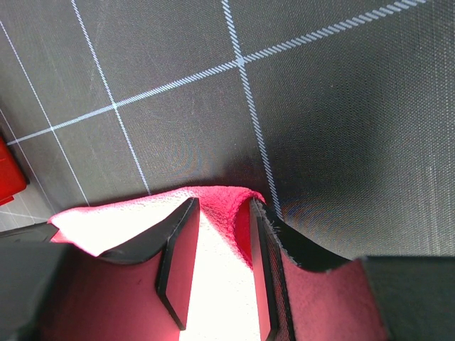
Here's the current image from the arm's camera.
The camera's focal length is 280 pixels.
1. Estimate the camera's range to the pink towel at [223, 308]. In centimeters, please. Leave out the unit.
20.2
